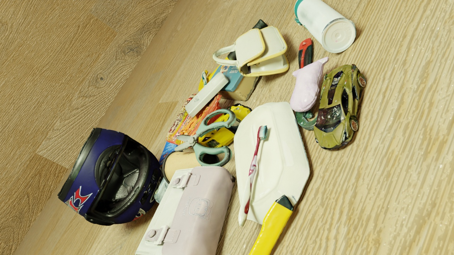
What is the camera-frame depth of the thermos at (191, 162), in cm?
77.2
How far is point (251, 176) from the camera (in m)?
0.548
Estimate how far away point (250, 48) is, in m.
0.761
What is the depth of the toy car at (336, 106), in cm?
53.1
